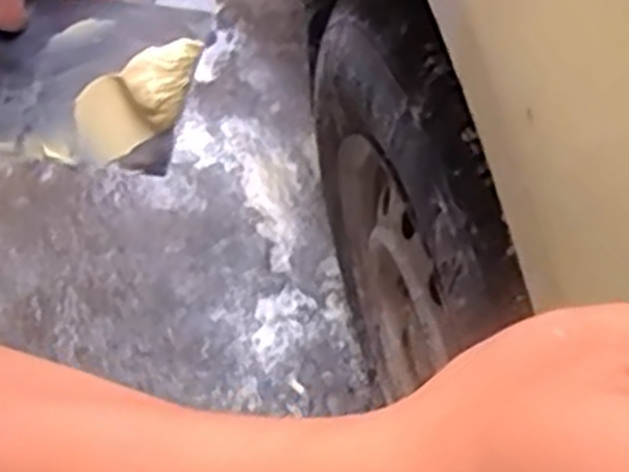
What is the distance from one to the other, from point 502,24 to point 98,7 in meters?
0.172

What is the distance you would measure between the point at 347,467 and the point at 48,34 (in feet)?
0.877

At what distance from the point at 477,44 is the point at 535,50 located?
3.2 cm

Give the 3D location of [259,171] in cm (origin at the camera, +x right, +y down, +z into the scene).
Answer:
(-8.0, -9.4, 127.6)

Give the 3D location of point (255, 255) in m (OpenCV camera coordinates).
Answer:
(-0.081, 0.026, 1.188)

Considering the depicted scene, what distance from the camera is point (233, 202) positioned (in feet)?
4.076

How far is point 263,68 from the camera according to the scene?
141.0 cm

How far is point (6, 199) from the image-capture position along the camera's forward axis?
128.9 cm

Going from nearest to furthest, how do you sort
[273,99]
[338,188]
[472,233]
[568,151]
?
[568,151]
[472,233]
[338,188]
[273,99]

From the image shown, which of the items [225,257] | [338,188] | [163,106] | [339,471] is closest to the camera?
[339,471]

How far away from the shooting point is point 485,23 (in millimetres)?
348

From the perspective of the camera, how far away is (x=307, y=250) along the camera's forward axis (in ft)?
3.903

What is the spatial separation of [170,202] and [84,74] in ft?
2.789

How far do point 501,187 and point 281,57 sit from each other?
111.4 centimetres

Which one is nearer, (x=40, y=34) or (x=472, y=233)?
(x=40, y=34)

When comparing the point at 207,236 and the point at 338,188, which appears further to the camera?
the point at 207,236

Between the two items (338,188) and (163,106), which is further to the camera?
(338,188)

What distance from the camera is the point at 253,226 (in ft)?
3.979

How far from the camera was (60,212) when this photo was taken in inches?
49.48

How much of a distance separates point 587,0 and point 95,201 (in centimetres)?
102.7

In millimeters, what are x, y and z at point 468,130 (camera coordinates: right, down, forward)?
(86, -59, 494)

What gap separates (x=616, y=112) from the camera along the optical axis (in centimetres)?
29.4

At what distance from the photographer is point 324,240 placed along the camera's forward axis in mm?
1205
